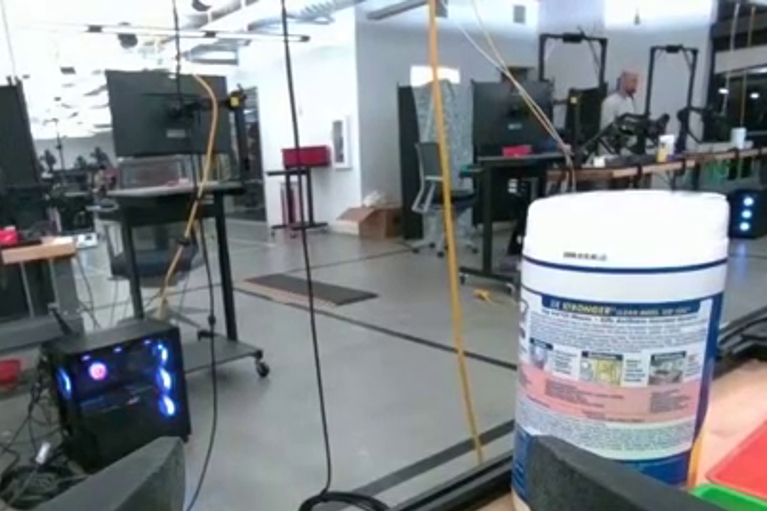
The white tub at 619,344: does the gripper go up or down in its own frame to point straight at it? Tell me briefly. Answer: Move down.
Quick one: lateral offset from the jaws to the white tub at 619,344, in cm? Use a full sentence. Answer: The left/right displacement of the white tub at 619,344 relative to the tool tip is 15.5 centimetres right.
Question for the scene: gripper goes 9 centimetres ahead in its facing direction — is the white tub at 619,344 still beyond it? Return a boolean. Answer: True
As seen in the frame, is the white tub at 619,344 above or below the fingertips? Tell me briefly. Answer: In the frame, the white tub at 619,344 is above the fingertips.
